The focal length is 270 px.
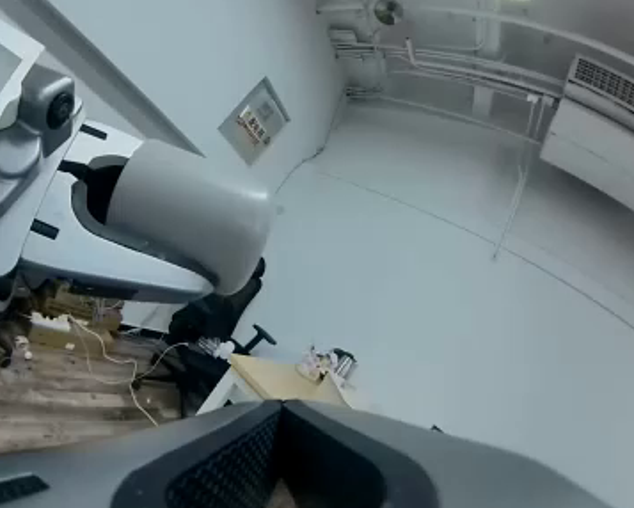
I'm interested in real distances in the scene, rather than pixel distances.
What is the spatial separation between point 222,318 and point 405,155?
1.776 m

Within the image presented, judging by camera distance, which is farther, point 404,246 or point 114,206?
point 404,246

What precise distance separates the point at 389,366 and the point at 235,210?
1.551 m

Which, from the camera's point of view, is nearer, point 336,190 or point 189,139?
point 189,139

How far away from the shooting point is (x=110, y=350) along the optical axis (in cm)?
122.6

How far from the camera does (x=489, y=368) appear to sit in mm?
1291

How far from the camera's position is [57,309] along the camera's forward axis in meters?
0.977

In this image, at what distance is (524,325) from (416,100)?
1837 mm

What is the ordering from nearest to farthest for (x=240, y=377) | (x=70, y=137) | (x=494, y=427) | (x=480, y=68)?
(x=70, y=137)
(x=240, y=377)
(x=494, y=427)
(x=480, y=68)

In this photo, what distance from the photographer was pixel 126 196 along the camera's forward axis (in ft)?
0.387

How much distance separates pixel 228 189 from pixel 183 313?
1441 mm

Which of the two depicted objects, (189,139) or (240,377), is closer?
(240,377)

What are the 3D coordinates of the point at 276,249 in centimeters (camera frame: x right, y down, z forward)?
(-31.0, -3.6, 203.2)

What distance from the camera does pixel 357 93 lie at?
2209 mm

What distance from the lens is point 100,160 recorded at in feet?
0.372

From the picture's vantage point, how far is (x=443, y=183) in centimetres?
181.1

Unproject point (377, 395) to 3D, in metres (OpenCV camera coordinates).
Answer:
(0.362, 0.797, 1.416)

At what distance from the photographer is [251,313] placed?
1875mm

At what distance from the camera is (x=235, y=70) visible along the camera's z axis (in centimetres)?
141.6

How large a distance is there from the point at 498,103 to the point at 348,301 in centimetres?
187.8

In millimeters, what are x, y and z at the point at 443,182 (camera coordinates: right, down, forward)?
(885, -505, 1817)

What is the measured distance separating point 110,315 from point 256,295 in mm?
998

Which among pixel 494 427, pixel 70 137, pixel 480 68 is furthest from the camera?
pixel 480 68
